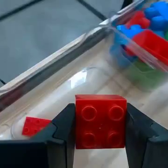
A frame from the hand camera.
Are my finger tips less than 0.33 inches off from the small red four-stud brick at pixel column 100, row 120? no
